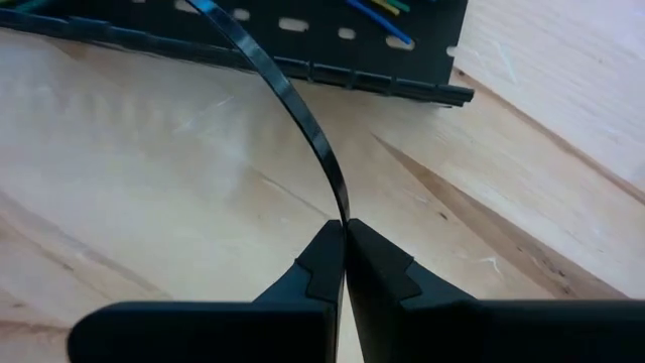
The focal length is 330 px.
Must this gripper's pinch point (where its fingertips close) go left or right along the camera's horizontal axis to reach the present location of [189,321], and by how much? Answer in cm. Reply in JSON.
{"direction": "left", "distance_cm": 2.4}

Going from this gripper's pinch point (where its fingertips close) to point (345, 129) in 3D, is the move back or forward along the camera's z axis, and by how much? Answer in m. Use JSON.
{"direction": "forward", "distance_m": 0.053}

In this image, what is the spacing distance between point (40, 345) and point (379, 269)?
23.2 cm

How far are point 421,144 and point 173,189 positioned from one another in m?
0.13

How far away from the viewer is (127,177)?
0.17 m

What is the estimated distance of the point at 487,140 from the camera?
160 millimetres

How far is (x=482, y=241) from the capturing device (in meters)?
0.17

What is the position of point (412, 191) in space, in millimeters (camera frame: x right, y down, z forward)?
(46, 5, 166)

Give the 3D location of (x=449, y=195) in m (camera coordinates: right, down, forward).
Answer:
(0.064, 0.007, 0.165)

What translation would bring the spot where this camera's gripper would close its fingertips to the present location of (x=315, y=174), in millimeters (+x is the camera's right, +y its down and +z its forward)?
(-14, -22, 58)

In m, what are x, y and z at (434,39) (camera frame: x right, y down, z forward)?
(0.052, -0.065, 0.149)

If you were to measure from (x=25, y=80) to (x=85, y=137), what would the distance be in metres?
0.04

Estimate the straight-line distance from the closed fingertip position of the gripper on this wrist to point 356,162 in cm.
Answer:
6.2

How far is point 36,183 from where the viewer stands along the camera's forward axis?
6.88 inches

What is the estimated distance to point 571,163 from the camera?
159 mm

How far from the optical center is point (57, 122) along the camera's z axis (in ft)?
0.55

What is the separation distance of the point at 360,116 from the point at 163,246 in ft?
0.41

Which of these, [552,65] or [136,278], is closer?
[552,65]

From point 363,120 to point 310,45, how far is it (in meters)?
0.04

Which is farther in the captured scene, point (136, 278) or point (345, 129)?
point (136, 278)

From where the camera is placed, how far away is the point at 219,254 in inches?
6.99

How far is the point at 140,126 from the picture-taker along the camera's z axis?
16.6 centimetres

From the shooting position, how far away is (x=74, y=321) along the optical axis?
0.19 meters

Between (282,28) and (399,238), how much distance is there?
11.8 cm

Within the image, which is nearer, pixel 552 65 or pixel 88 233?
pixel 552 65
